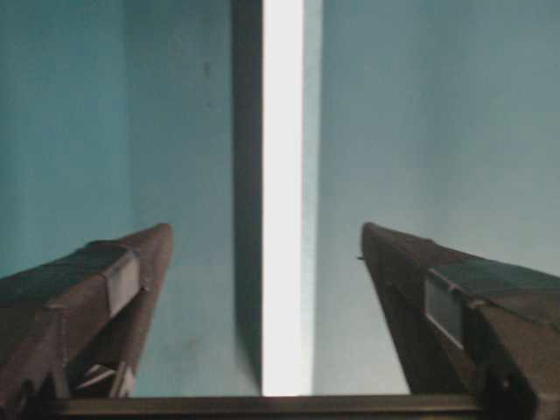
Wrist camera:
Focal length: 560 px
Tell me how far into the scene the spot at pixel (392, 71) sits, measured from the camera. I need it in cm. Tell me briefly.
The depth is 27.7 centimetres.
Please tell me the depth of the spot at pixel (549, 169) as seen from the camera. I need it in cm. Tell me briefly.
About 28.3 centimetres from the camera.
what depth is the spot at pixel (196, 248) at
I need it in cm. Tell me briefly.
I'd say 29.2 centimetres.
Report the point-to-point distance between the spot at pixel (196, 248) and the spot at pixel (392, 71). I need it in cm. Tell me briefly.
It comes to 13.5 centimetres.
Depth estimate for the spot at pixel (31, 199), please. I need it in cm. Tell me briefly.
The depth is 28.4 centimetres.
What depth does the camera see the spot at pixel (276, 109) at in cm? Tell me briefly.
Somewhere near 27.7 centimetres.
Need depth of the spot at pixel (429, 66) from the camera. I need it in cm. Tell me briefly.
It's roughly 27.6 centimetres from the lens.
